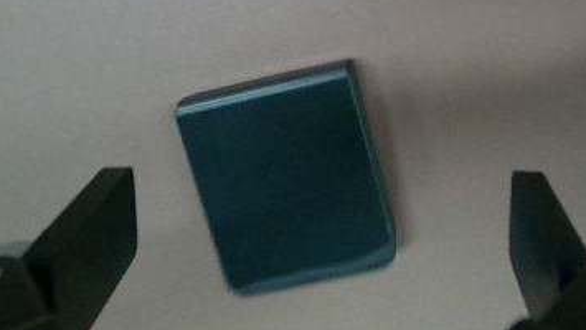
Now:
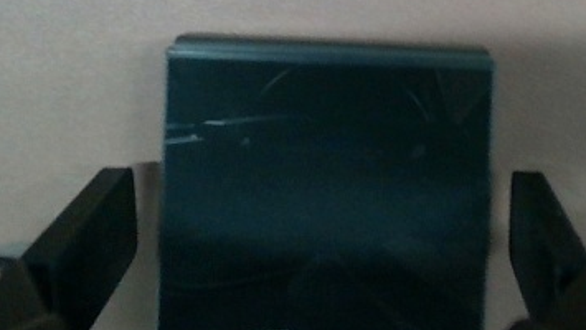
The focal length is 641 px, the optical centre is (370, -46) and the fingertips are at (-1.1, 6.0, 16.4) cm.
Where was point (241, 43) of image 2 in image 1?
[236, 91]
